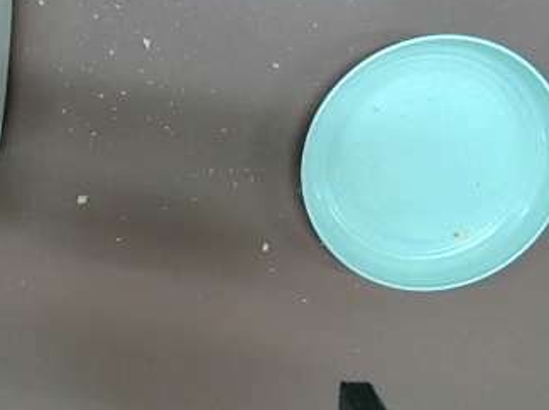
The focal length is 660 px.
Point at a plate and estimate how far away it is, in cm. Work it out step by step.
Position in the image: (438, 159)
Edges: (434, 36), (434, 289)
Span in the image = 289 - 36 = 253 px
True span ~ 20.0 cm
Depth = focal length * true span / span in the image = 660 * 20.0 / 253 = 52.2 cm
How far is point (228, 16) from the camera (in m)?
0.482
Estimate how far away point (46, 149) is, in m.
0.510
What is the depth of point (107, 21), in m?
0.484
